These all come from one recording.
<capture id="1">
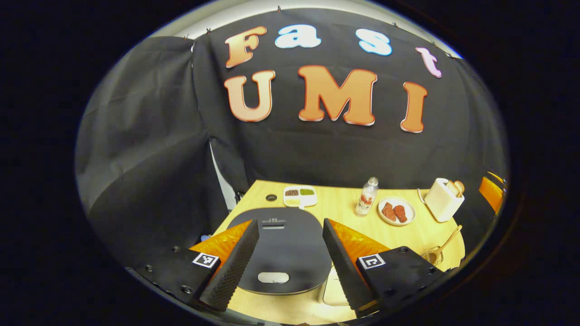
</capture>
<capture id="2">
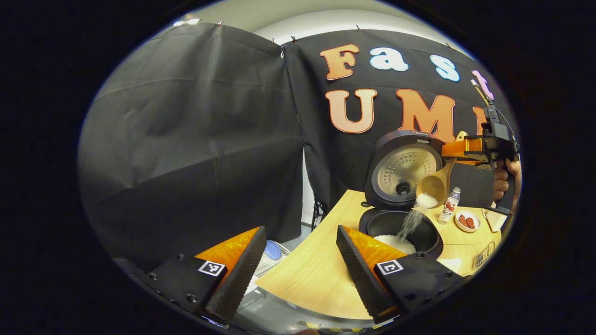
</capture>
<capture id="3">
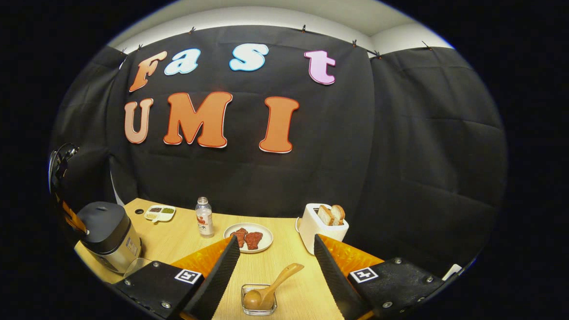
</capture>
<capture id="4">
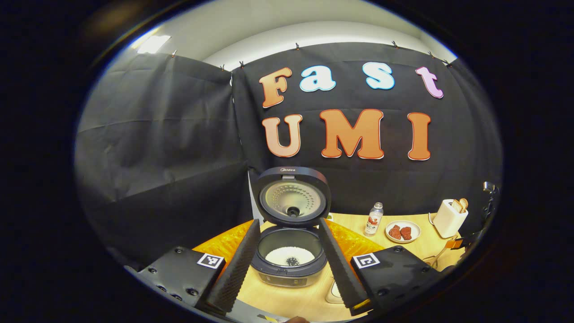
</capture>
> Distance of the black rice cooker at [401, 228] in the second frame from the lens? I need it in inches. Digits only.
13.7
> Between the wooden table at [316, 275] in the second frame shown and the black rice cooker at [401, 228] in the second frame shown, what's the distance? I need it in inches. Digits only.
11.9
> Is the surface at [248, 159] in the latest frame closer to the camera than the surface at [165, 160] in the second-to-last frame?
No
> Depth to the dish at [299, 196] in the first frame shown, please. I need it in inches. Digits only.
27.3
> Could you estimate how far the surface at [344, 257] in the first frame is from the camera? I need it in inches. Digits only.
2.9
